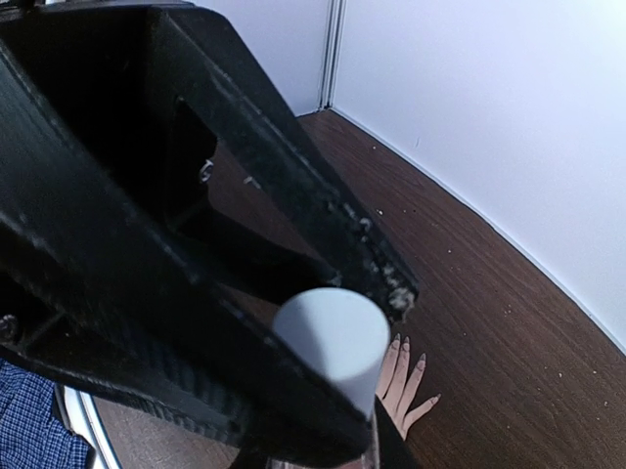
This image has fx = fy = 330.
Report the point-to-point distance between the nails at (406,346) and the point at (228,33). Answer in millimetres.
=> ~388mm
Report the point-to-point distance between the point at (498,178) and the point at (564,327). Answer in millimetres.
=> ~305mm
Report the point-to-point distance between the point at (456,449) and the point at (437,89). Answer in millimetres.
=> ~624mm
